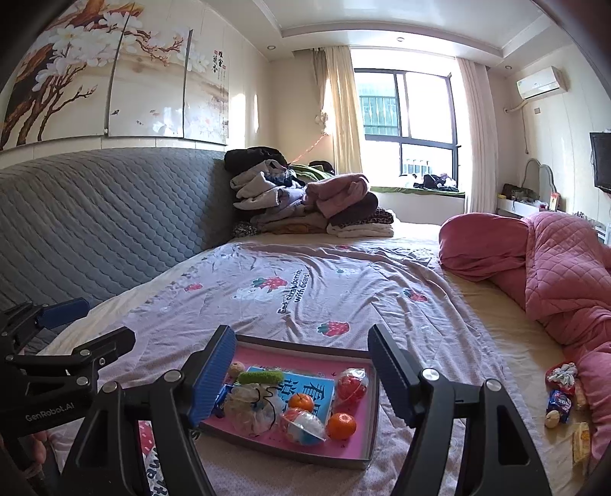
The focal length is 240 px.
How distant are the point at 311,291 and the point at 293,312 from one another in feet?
0.386

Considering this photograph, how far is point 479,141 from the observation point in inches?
75.23

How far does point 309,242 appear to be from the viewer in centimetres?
120.3

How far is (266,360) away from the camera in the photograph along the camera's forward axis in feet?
1.427

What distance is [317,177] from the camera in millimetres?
1894

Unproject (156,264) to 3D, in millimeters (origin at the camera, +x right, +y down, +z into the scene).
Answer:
(-639, -11, 881)

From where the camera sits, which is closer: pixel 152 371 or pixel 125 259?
pixel 152 371

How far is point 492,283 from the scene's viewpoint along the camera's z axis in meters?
0.641

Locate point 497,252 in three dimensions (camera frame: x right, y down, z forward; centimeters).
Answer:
(65.9, -5.0, 59.3)

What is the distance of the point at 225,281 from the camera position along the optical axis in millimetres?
774

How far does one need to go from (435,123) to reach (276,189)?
3.028 m

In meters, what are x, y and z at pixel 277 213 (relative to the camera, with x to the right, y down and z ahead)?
(-0.159, -0.325, 1.392)

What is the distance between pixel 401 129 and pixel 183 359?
368.7cm

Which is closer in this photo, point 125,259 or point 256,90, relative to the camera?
point 125,259

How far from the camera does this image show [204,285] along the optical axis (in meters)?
0.739

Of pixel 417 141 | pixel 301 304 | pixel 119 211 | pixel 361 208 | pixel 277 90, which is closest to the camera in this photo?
pixel 301 304

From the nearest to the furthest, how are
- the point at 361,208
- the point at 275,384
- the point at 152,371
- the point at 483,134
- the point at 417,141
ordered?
the point at 275,384
the point at 152,371
the point at 361,208
the point at 483,134
the point at 417,141

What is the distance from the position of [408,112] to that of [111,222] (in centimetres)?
372.3

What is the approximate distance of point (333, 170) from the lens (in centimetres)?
259.4

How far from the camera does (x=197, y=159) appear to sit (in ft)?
3.958

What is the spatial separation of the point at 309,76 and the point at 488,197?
8.863 feet

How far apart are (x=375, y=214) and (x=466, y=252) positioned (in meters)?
0.660

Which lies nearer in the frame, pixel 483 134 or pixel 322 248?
pixel 322 248
